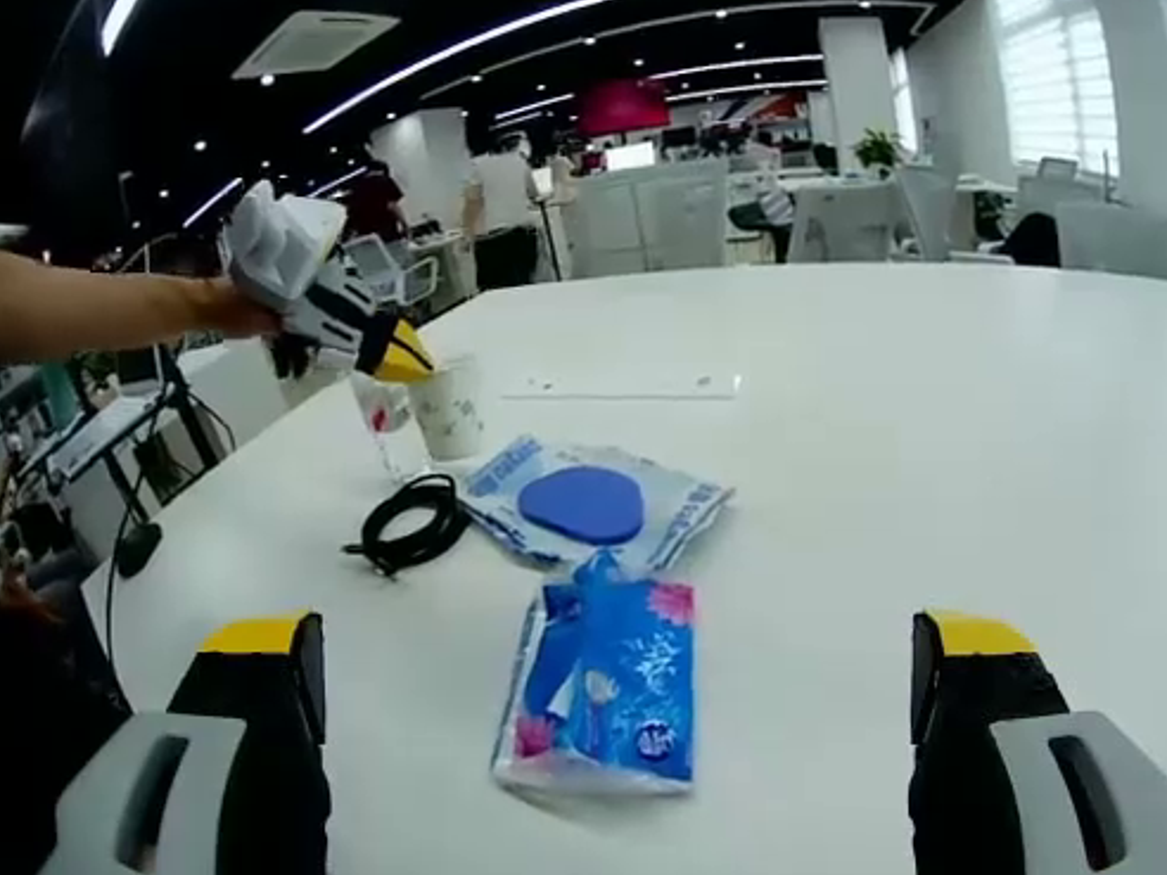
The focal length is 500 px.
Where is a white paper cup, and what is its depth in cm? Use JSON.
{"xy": [447, 399], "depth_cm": 43.0}
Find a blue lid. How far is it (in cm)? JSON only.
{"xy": [589, 503], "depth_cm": 38.9}
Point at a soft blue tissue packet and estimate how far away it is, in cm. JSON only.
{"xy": [598, 719], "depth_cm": 20.8}
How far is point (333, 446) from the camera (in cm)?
61.5
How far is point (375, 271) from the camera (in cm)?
320.8
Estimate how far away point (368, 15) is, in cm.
227.4
